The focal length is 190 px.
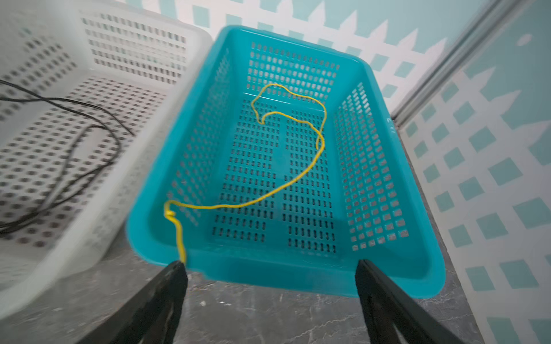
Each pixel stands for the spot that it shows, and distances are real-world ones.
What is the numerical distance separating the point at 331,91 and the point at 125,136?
1.229 ft

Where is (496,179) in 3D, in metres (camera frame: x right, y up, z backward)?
(0.348, -0.018, -0.298)

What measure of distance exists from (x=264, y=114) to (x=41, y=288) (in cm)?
33.3

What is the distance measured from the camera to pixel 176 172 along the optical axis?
181 mm

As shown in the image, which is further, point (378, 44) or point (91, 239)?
point (378, 44)

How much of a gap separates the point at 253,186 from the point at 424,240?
8.12 inches

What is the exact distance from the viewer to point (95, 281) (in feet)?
0.659

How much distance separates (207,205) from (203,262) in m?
0.127

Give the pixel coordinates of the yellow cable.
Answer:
[297, 177]

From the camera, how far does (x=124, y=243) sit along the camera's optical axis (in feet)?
0.733

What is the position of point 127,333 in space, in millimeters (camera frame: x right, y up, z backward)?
(-45, -49, -61)

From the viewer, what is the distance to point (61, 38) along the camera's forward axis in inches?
12.06

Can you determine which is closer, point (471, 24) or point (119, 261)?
point (119, 261)

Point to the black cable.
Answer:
(119, 148)

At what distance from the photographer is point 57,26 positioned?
0.982ft

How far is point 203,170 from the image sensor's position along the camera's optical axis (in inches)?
9.54

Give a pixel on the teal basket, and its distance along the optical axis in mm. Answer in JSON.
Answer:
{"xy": [297, 277], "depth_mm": 143}

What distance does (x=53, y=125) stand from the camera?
0.280m

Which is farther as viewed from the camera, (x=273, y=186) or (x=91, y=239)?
(x=273, y=186)

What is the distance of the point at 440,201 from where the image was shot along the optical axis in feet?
1.236
